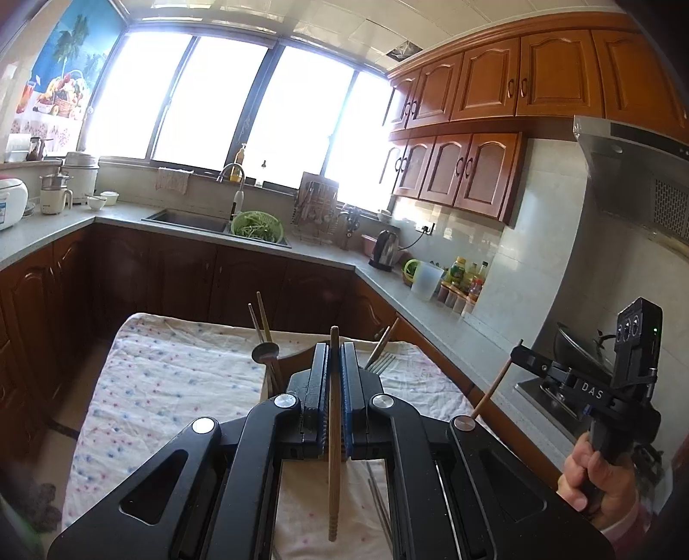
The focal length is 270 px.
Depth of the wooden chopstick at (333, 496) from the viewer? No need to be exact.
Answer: 9 cm
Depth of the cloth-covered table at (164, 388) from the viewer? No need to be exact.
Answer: 35 cm
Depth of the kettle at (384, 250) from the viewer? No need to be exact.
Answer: 149 cm
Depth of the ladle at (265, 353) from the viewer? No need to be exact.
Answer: 29 cm
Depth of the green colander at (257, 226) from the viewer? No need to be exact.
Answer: 144 cm
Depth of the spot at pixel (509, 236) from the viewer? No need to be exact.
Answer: 90 cm
